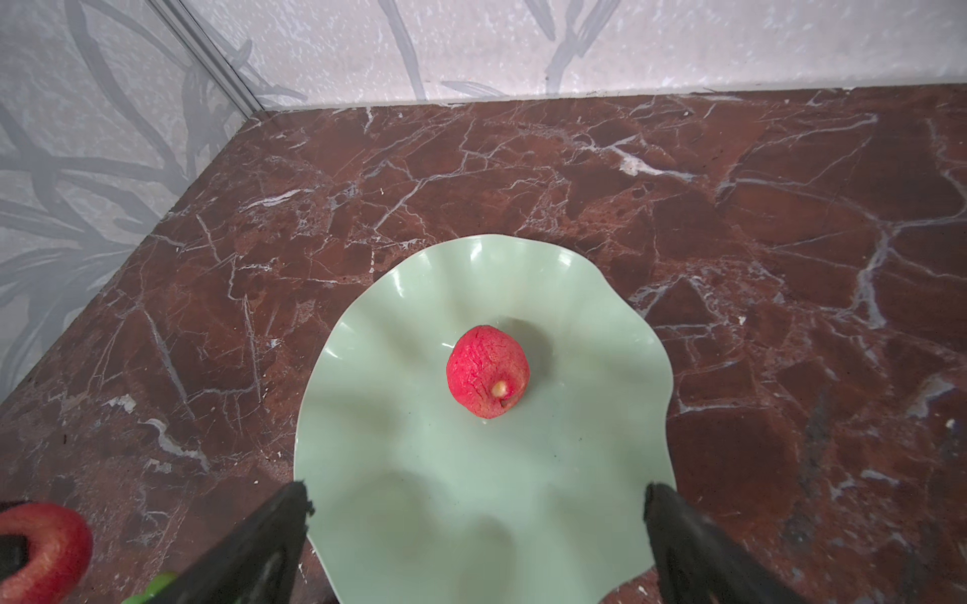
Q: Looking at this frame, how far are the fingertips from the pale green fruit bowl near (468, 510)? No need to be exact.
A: The fingertips are 152 mm from the pale green fruit bowl.
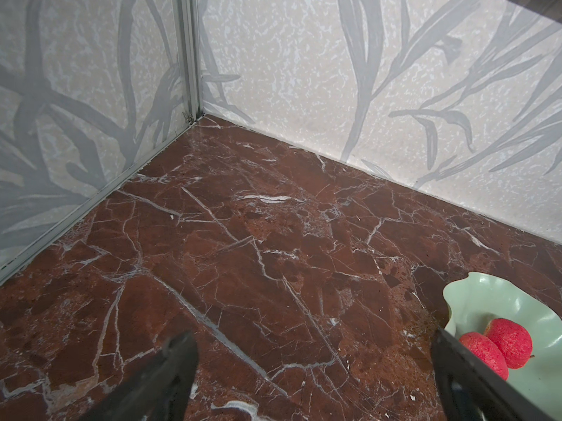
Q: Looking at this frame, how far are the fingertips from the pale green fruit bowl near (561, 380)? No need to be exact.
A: The fingertips are 444 mm from the pale green fruit bowl.
